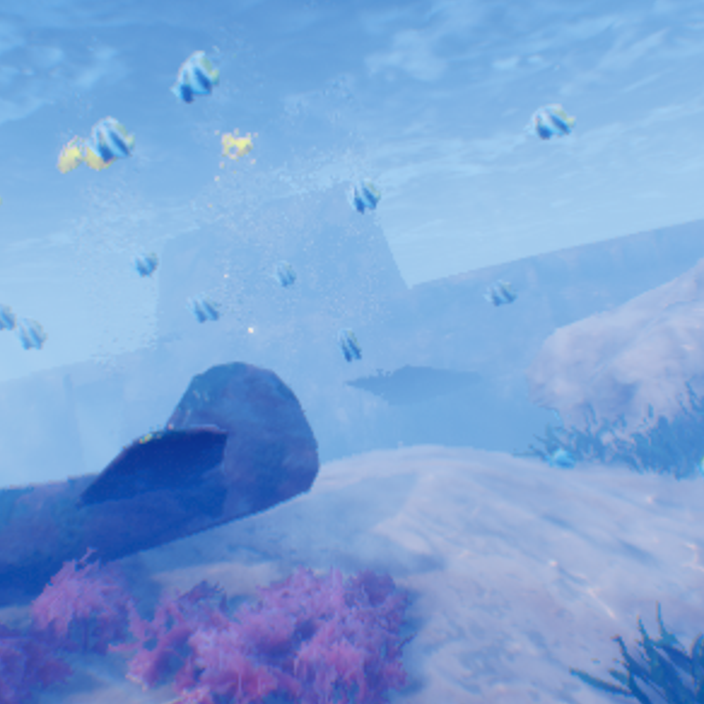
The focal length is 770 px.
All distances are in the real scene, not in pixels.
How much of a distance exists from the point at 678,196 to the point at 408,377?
46.1 metres

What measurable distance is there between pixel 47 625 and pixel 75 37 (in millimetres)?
14365

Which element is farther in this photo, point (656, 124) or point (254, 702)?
point (656, 124)

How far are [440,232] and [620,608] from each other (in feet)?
160

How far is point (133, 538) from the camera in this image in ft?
29.5

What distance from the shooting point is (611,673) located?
27.3 feet

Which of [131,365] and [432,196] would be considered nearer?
[131,365]

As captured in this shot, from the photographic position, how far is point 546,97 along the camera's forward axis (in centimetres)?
2818

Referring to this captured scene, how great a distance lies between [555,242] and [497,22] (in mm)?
57194

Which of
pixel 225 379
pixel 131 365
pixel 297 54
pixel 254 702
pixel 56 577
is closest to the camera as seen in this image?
pixel 254 702

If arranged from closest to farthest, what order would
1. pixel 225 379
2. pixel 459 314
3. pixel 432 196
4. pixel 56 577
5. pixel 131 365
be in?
pixel 56 577 → pixel 225 379 → pixel 459 314 → pixel 131 365 → pixel 432 196

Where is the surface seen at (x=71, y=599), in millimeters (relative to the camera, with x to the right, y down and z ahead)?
(-2881, 2497, 8136)

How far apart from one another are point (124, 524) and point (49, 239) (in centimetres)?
3256

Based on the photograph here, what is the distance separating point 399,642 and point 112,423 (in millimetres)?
28849

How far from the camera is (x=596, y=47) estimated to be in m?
23.8

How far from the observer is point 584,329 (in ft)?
61.2

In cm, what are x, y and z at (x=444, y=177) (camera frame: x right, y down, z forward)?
(473, -902, 3869)

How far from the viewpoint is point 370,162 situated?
1315 inches

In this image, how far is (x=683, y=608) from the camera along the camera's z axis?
9888 millimetres

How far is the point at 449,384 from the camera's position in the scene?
76.3 feet

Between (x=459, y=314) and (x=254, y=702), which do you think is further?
(x=459, y=314)

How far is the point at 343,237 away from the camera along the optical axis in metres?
28.6

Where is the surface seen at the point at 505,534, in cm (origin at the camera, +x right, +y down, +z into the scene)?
(213, 248, 1098)
